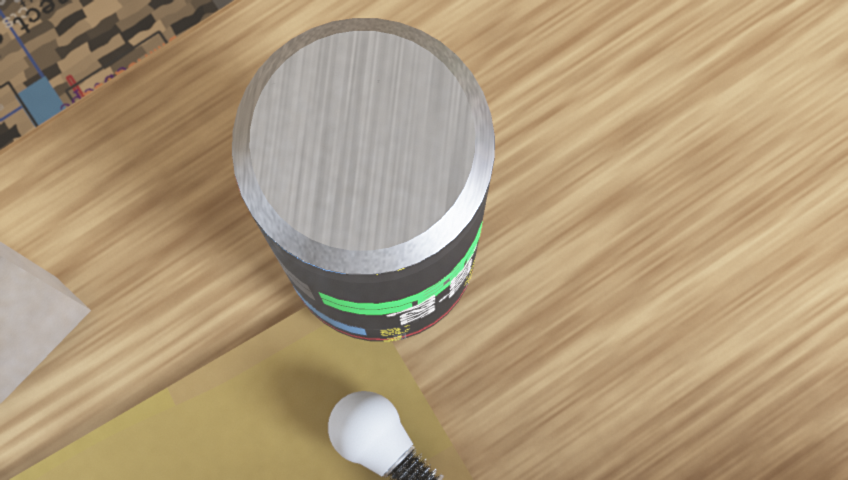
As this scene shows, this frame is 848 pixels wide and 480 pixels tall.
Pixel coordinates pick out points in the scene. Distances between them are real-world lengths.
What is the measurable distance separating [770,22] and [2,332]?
0.766 feet

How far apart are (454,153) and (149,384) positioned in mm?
164

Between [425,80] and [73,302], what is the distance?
0.494ft

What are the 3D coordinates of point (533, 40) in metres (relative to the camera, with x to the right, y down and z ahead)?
(0.032, -0.058, 0.459)

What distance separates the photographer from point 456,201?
0.31 metres

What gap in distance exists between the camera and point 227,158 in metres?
0.45

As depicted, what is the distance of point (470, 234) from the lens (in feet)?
1.10

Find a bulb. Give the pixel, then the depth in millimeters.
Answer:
(375, 437), 418 millimeters

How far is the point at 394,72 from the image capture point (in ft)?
1.03

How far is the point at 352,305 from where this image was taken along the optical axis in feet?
1.19

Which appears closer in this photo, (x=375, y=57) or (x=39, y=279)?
(x=375, y=57)

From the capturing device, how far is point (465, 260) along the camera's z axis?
0.37 metres

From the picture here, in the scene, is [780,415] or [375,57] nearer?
[375,57]

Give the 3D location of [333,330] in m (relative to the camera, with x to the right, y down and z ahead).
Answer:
(-0.025, 0.025, 0.441)

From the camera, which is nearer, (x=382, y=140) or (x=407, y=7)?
(x=382, y=140)

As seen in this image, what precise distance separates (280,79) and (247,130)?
12 millimetres

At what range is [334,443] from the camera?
42.3cm

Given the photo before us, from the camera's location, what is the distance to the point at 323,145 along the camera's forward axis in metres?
0.31
